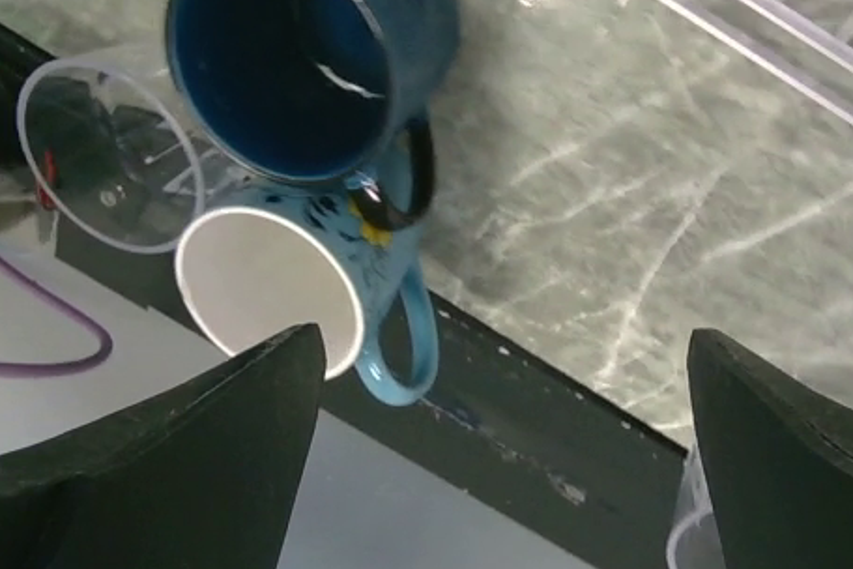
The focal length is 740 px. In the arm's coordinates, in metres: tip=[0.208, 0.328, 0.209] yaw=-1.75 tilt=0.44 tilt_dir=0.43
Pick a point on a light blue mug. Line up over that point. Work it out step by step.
Light blue mug: pixel (277, 257)
Where the gripper would land: (638, 75)
Error right in the picture ≈ -0.133 m
Error up in the picture ≈ -0.062 m
Picture right, in the arm's axes = (cos(yaw), sin(yaw)) = (cos(-1.75), sin(-1.75)) = (-0.178, -0.984)
Picture up, in the arm's axes = (-sin(yaw), cos(yaw)) = (0.984, -0.178)
Move = error right × picture right + error up × picture up = -0.133 × (-0.178, -0.984) + (-0.062) × (0.984, -0.178) = (-0.037, 0.142) m
Target = tip + move = (0.208, 0.328) + (-0.037, 0.142) = (0.171, 0.470) m
Length of the move = √((-0.037)² + 0.142²) = 0.147 m
Lined up to begin with (within 0.02 m)? 0.147 ≥ 0.02, so no
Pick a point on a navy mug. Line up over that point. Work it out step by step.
Navy mug: pixel (311, 36)
Where the gripper would land: (638, 75)
Error right in the picture ≈ -0.145 m
Error up in the picture ≈ 0.011 m
Picture right, in the arm's axes = (cos(yaw), sin(yaw)) = (cos(-1.75), sin(-1.75)) = (-0.178, -0.984)
Picture up, in the arm's axes = (-sin(yaw), cos(yaw)) = (0.984, -0.178)
Move = error right × picture right + error up × picture up = -0.145 × (-0.178, -0.984) + 0.011 × (0.984, -0.178) = (0.037, 0.141) m
Target = tip + move = (0.208, 0.328) + (0.037, 0.141) = (0.245, 0.469) m
Length of the move = √(0.037² + 0.141²) = 0.146 m
Lined up to begin with (within 0.02 m)? 0.146 ≥ 0.02, so no
